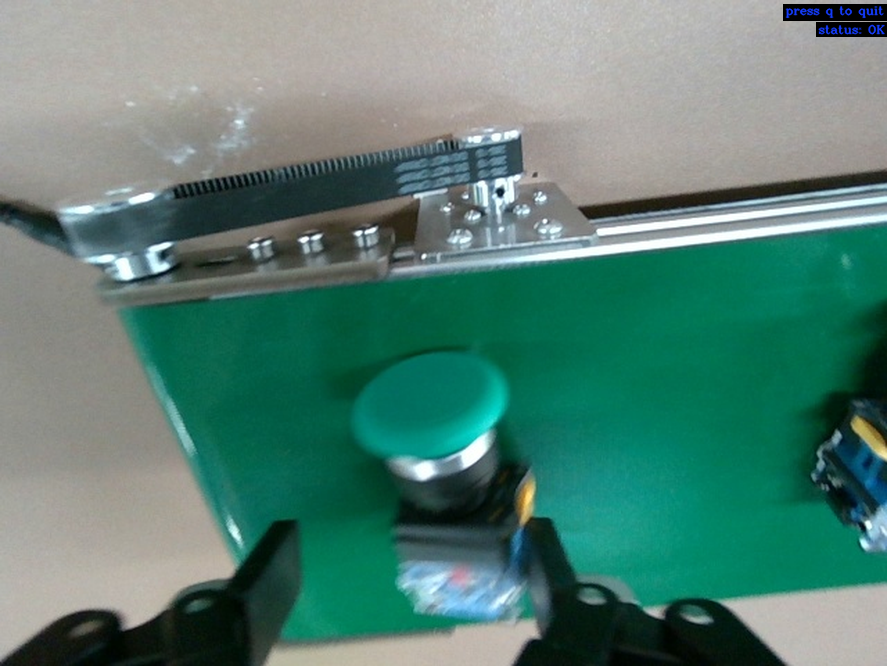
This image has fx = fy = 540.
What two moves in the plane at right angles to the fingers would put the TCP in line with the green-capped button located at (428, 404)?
right 0.2in / up 1.8in
